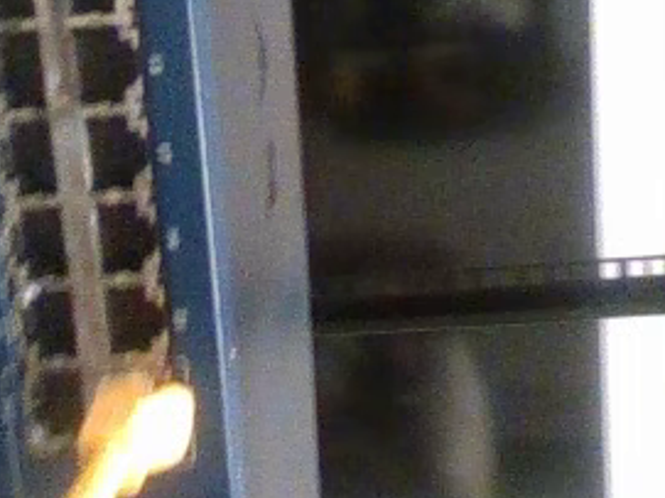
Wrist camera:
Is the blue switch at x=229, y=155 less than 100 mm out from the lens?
Nope
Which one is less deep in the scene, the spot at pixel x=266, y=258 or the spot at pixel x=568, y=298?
Pretty sure it's the spot at pixel x=266, y=258.
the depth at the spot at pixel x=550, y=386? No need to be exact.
2371 mm from the camera.
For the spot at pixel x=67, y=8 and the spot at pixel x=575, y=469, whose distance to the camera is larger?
The spot at pixel x=575, y=469 is more distant.
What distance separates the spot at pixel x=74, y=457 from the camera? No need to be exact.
It's roughly 257 mm from the lens.
